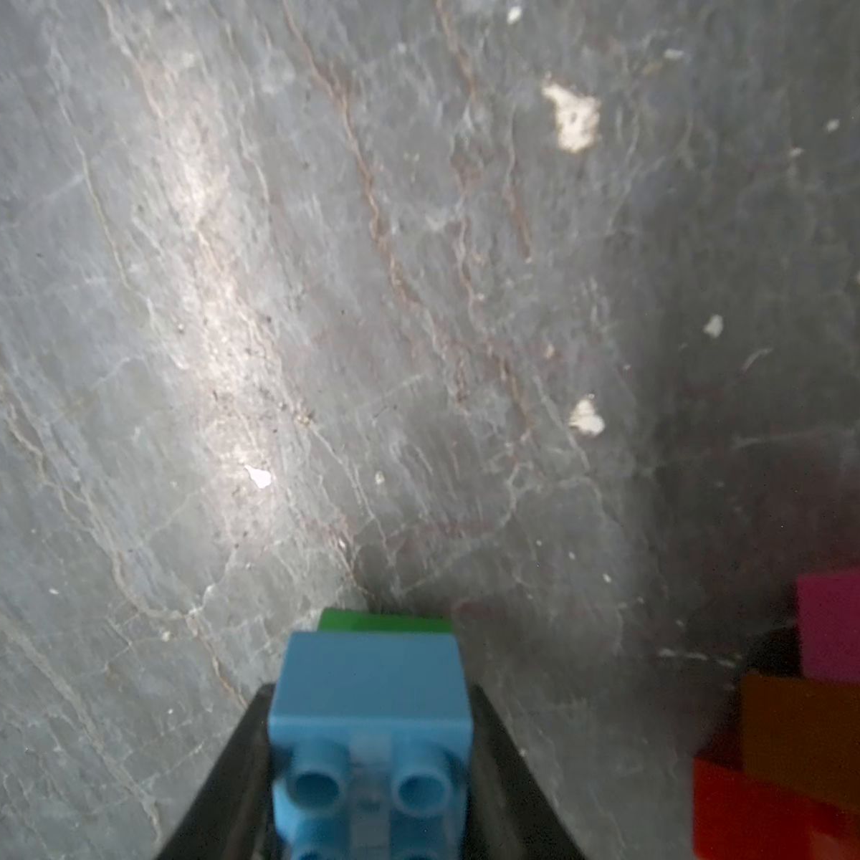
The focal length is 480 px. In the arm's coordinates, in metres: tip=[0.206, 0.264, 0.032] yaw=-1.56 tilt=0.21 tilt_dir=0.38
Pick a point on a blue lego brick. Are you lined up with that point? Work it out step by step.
Blue lego brick: pixel (371, 727)
Where the gripper would land: (380, 706)
Offset right in the picture ≈ -0.001 m
Offset up in the picture ≈ 0.013 m (as if seen from straight overhead; perspective puts the point's pixel below the landing spot)
Picture right, in the arm's axes = (cos(yaw), sin(yaw)) = (cos(-1.56), sin(-1.56)) = (0.011, -1.000)
Picture up, in the arm's axes = (-sin(yaw), cos(yaw)) = (1.000, 0.011)
Move = offset right × picture right + offset up × picture up = -0.001 × (0.011, -1.000) + 0.013 × (1.000, 0.011) = (0.013, 0.001) m
Target = tip + move = (0.206, 0.264) + (0.013, 0.001) = (0.219, 0.265) m
Length of the move = √(0.013² + 0.001²) = 0.013 m
Lined up (within 0.02 m)? 0.013 < 0.02, so yes
